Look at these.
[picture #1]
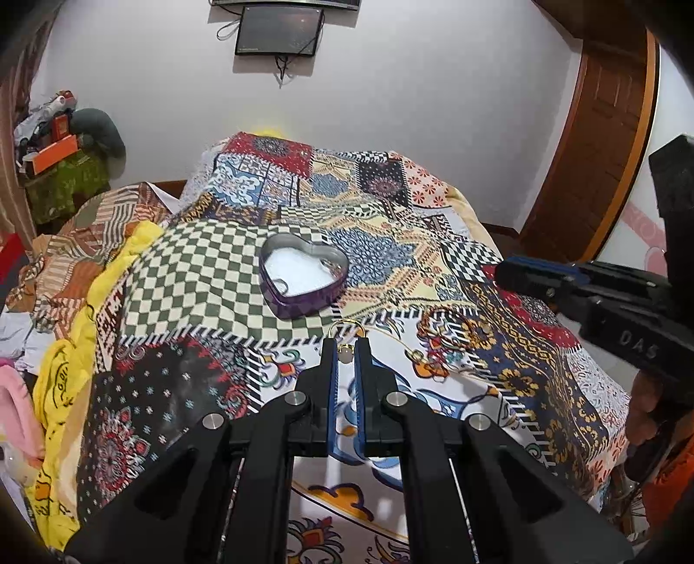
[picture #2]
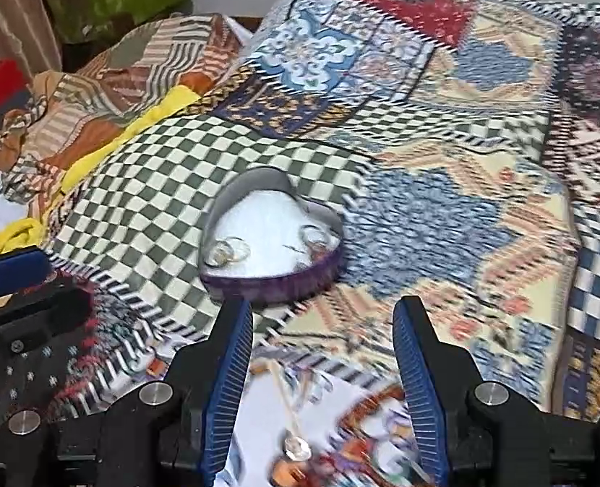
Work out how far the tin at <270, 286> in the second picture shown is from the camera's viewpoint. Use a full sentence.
From where the picture was taken, the tin at <270, 286> in the second picture shown is about 288 millimeters away.
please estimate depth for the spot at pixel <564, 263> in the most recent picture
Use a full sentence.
From the lens, the spot at pixel <564, 263> in the most recent picture is about 258 millimeters away.
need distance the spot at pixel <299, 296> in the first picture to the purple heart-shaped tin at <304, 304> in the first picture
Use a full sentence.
The distance from the spot at pixel <299, 296> in the first picture to the purple heart-shaped tin at <304, 304> in the first picture is 13 millimeters.
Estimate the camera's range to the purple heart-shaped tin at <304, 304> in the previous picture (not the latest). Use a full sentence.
The distance from the camera to the purple heart-shaped tin at <304, 304> in the previous picture (not the latest) is 263 millimeters.
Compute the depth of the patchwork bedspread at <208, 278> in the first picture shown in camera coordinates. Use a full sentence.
The estimated depth of the patchwork bedspread at <208, 278> in the first picture shown from the camera is 264 millimeters.
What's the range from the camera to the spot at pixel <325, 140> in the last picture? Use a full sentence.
The distance between the lens and the spot at pixel <325, 140> in the last picture is 391 millimeters.
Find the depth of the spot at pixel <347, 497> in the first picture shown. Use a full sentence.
Along the camera's viewing axis, the spot at pixel <347, 497> in the first picture shown is 119 millimeters out.
